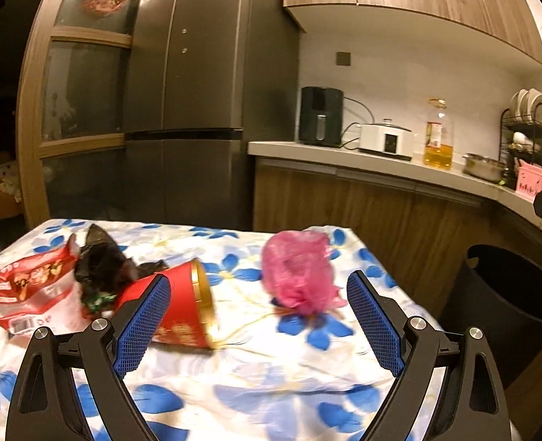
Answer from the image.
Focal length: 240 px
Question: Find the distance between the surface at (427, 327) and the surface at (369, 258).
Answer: 334 millimetres

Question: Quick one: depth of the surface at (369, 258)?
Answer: 380 millimetres

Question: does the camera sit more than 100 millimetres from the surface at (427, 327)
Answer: no

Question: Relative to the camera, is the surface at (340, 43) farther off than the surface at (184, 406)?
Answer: yes

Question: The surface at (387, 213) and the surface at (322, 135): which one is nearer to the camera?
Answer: the surface at (387, 213)

